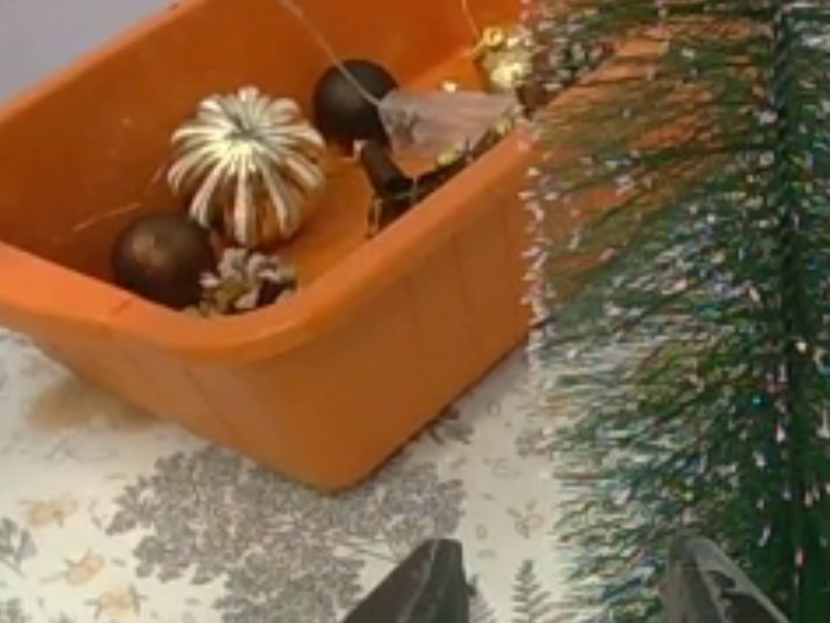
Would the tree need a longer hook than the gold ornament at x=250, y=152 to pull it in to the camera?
no

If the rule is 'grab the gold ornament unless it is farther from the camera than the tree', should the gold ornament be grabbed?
no

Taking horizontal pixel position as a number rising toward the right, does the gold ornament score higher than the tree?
no

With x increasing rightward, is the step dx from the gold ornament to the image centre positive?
yes

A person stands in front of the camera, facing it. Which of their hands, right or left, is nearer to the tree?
left

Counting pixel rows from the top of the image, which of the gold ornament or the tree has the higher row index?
the tree

